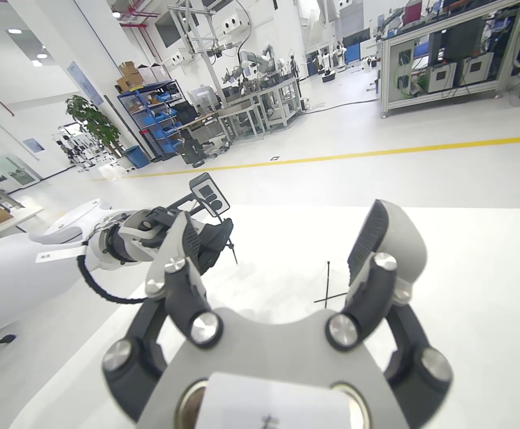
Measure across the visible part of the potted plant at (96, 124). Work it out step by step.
Physical size ≈ 53.0 cm
Endpoints: (89, 133), (104, 116)
Size in the image = √((104 − 89)² + (133 − 116)²) = 23 px
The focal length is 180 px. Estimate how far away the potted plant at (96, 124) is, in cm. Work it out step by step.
Distance from the camera = focal length × physical size / size in the image = 180 × 53.0 / 23 = 414.8 cm
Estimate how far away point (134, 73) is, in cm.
383.6
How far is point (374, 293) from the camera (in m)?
0.063
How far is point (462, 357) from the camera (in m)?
0.216
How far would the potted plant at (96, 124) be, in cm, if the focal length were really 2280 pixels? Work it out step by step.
Distance from the camera = focal length × physical size / size in the image = 2280 × 53.0 / 23 = 5253.9 cm
